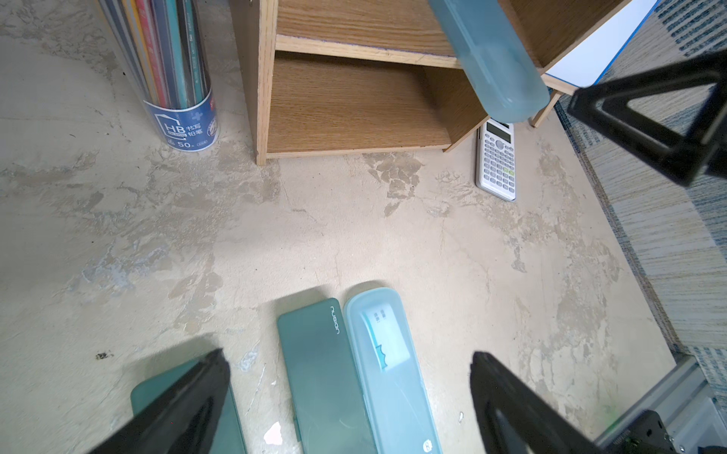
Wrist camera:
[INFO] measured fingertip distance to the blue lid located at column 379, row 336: 212 millimeters
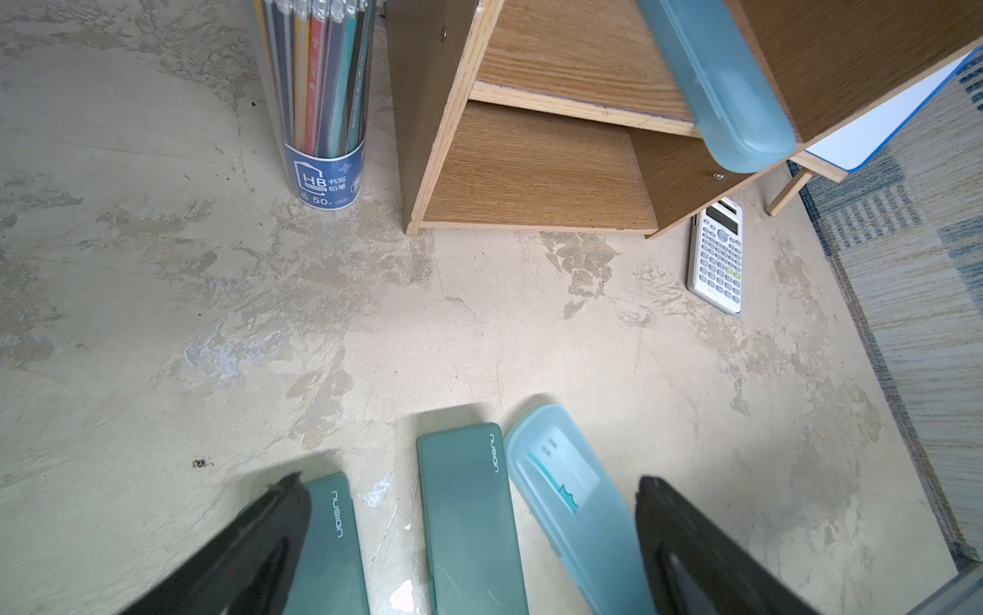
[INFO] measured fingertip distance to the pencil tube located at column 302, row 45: 212 millimeters
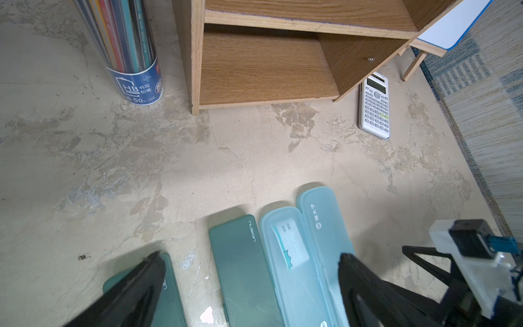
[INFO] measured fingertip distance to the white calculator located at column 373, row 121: 437 millimeters
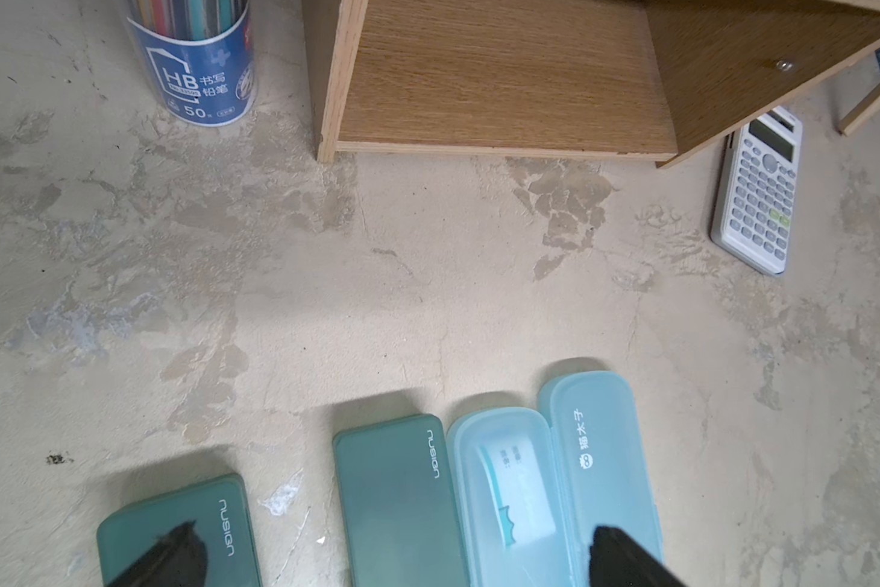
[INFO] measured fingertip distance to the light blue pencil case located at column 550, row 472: 214 millimeters
